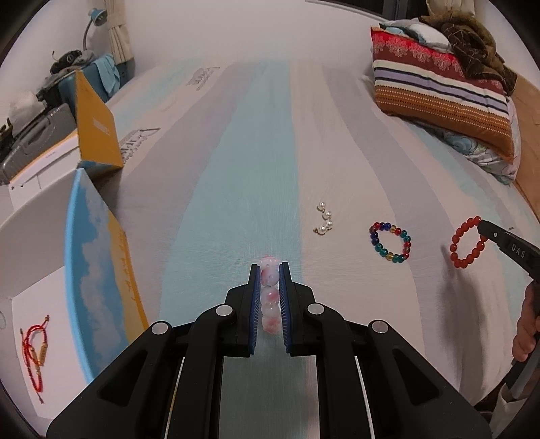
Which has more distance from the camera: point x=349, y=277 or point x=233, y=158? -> Point x=233, y=158.
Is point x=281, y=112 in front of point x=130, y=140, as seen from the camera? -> Nope.
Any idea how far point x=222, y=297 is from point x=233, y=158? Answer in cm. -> 23.8 cm.
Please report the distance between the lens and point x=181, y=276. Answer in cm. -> 20.6 cm.
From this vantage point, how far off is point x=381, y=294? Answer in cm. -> 20.2 cm.
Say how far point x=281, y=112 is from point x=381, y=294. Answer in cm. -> 48.2 cm.
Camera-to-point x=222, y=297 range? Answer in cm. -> 19.6 cm.
